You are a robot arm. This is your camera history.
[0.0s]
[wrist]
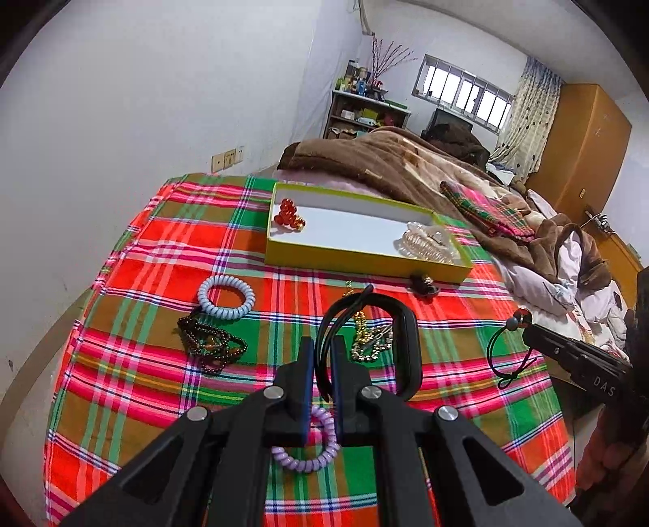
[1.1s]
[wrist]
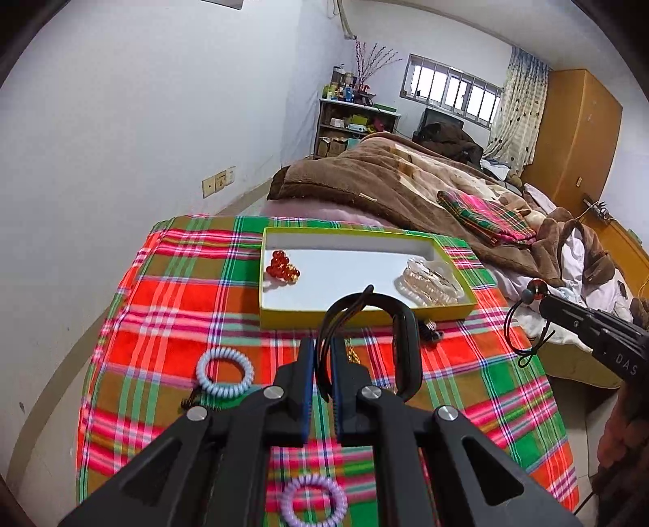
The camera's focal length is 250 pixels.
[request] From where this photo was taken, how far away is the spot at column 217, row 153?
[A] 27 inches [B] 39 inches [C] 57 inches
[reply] B
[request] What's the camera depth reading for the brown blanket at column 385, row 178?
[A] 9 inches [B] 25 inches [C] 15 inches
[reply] B
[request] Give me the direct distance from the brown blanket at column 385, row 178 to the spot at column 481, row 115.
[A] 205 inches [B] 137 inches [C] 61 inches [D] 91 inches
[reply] D
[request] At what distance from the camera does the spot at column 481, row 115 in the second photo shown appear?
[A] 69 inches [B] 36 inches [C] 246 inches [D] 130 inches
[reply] A
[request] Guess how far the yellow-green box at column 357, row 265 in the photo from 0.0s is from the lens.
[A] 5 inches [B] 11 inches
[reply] B
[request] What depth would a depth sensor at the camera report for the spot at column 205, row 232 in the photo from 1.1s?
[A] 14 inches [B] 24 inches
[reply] A
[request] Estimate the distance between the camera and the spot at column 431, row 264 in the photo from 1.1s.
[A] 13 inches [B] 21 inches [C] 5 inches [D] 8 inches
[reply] A
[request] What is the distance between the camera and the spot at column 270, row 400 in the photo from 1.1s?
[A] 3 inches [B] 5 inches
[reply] A
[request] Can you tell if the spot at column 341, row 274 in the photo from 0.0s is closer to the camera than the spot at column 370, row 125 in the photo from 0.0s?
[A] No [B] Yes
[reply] B
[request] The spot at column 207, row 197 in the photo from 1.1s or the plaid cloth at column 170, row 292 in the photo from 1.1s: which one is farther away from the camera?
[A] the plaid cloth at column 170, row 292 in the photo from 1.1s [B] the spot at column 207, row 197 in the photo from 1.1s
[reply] B
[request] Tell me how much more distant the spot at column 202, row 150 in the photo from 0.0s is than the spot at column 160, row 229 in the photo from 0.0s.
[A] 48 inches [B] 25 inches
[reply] B
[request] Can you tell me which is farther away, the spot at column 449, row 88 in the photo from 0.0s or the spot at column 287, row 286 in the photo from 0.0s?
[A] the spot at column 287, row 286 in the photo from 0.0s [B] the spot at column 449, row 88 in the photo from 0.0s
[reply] B
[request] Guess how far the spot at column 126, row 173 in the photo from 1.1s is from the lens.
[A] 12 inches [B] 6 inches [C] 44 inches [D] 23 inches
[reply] D
